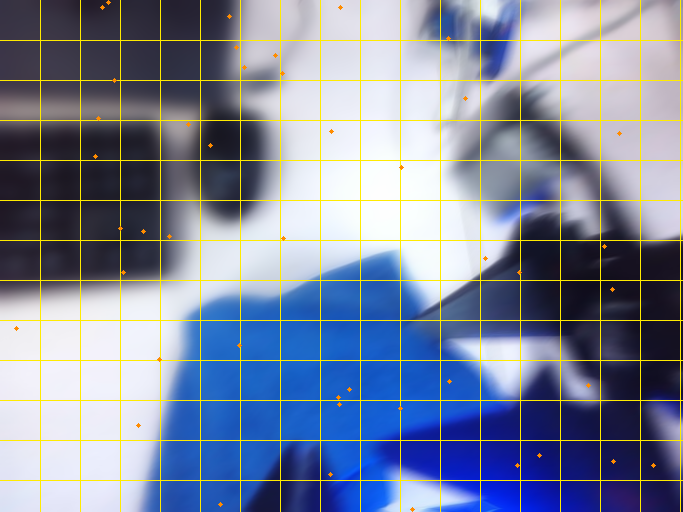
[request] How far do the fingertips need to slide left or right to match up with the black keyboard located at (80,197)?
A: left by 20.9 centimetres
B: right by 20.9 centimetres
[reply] A: left by 20.9 centimetres
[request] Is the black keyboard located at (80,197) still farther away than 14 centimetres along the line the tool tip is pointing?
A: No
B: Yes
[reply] B: Yes
